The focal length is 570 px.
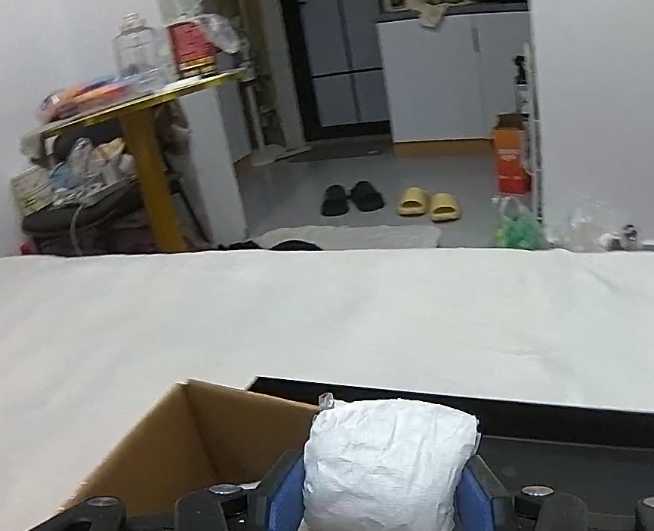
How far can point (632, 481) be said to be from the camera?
285 millimetres

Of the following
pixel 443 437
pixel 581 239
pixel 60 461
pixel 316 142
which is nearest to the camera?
pixel 443 437

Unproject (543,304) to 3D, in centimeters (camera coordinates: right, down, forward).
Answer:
(20.4, 3.5, 50.5)

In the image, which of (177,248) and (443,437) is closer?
(443,437)

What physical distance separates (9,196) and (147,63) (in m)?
0.62

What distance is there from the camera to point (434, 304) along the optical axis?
0.55m

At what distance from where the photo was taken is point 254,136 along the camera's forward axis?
3.05 metres

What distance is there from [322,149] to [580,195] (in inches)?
71.94

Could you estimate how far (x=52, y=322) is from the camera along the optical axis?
696 millimetres

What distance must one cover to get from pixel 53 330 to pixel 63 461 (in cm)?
29.1

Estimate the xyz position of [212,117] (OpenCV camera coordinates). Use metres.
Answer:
(-0.379, -0.490, 1.793)

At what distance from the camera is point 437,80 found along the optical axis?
2393mm

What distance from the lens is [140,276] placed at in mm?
774

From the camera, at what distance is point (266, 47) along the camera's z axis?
3015 mm

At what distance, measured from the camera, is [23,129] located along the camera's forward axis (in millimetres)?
1512

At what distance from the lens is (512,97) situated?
90.32 inches

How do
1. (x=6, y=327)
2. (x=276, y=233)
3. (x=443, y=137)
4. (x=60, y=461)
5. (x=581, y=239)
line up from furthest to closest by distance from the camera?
(x=443, y=137) > (x=276, y=233) > (x=581, y=239) > (x=6, y=327) > (x=60, y=461)

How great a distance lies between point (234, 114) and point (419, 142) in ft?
3.30

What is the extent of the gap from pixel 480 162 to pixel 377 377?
80.59 inches

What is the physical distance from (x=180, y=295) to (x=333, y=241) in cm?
109.6

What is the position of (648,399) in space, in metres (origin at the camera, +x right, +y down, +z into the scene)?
(0.234, 0.094, 0.355)

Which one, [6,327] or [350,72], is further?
[350,72]

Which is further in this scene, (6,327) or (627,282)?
(6,327)
